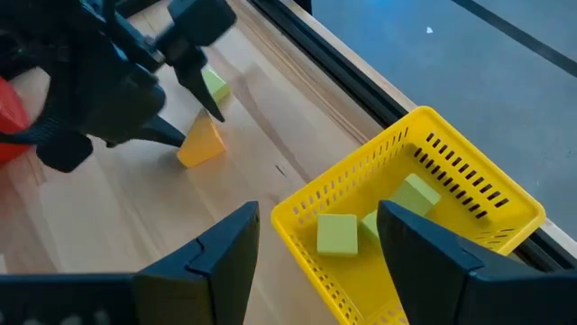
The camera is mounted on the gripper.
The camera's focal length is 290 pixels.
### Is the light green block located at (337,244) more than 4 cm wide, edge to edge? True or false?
False

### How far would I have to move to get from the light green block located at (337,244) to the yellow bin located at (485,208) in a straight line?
12.1 cm

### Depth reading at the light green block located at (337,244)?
22.0 cm

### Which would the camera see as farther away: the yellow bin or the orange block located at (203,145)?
The orange block

